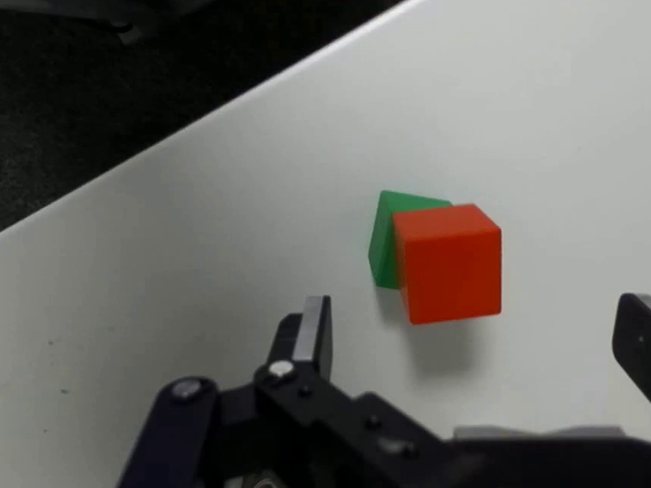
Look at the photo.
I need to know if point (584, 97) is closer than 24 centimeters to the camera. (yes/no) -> no
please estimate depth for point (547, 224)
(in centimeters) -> Close to 35.7 centimeters.
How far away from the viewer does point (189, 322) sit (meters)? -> 0.381 meters, roughly.
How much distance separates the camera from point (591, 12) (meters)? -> 0.310 meters.
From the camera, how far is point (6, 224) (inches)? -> I'd say 50.1 inches.
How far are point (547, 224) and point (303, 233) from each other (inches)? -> About 6.8 inches apart.
